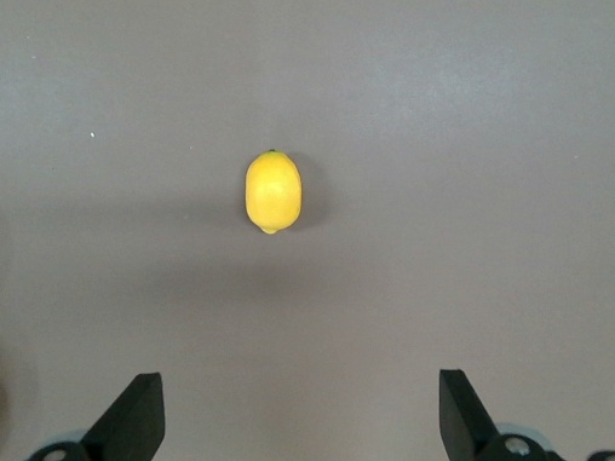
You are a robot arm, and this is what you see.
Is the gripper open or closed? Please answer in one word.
Open
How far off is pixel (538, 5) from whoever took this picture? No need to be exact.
48 centimeters
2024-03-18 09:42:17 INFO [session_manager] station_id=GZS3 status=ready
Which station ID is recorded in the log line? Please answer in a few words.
The station ID is GZS3.
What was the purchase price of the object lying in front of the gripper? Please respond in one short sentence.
The purchase price cannot be determined from the photo.
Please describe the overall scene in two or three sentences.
A single yellow, lemon-shaped object rests on a plain grey surface, with soft shadows around it. Two dark gripper fingers are visible at the bottom of the image, one on the left and one on the right.
